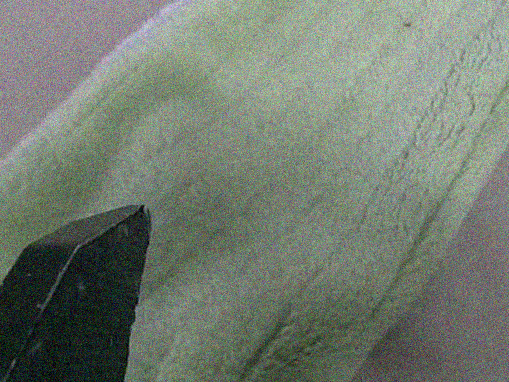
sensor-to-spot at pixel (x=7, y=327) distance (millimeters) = 67
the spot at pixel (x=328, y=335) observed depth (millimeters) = 116
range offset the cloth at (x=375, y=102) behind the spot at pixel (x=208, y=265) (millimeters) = 23
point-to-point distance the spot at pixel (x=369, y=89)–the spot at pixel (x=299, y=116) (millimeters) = 20
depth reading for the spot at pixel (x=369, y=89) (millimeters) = 148
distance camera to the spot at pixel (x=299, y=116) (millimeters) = 143
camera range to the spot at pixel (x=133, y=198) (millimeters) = 129
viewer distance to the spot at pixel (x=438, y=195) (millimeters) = 134
